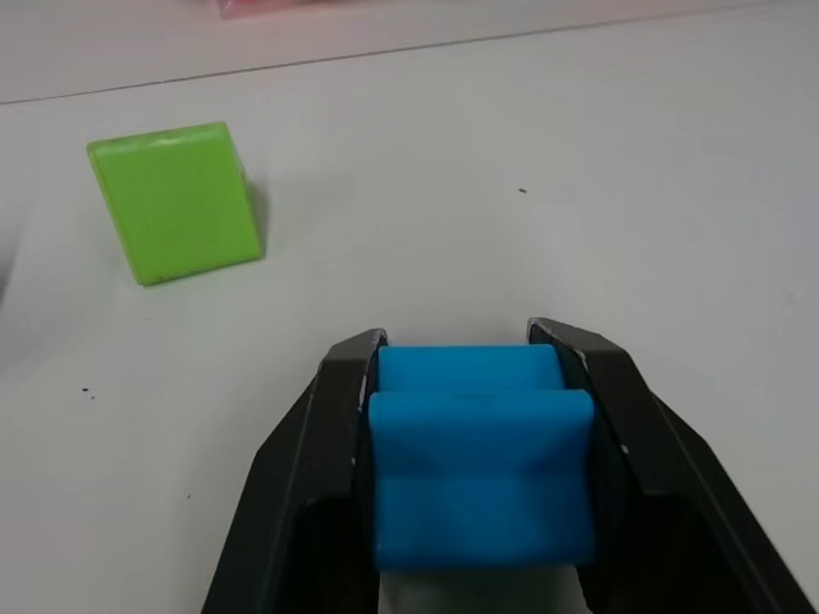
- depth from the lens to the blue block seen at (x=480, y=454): 2.7 inches
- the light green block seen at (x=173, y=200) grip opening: 1.3 inches
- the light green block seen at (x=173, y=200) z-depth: 4.9 inches
